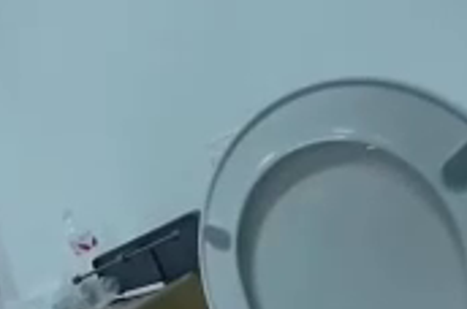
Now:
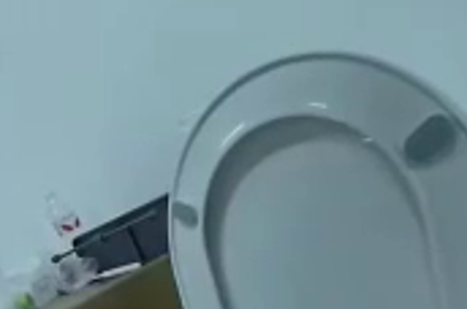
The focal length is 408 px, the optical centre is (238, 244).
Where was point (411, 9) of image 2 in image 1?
[428, 26]
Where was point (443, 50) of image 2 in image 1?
[462, 66]
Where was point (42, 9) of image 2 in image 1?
[53, 30]
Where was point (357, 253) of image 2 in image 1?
[393, 274]
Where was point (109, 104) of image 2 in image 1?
[125, 124]
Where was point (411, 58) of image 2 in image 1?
[430, 75]
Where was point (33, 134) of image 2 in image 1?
[47, 154]
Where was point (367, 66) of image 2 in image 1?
[402, 92]
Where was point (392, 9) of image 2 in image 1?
[410, 27]
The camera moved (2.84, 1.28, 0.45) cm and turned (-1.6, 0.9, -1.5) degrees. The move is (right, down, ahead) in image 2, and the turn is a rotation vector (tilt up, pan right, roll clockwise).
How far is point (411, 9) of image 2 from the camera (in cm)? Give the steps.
In image 1: (428, 26)
Lens distortion: too large to triangulate
Depth ≈ 49.7 cm
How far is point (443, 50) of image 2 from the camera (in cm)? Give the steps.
In image 1: (462, 66)
Lens distortion: too large to triangulate
Depth ≈ 49.3 cm
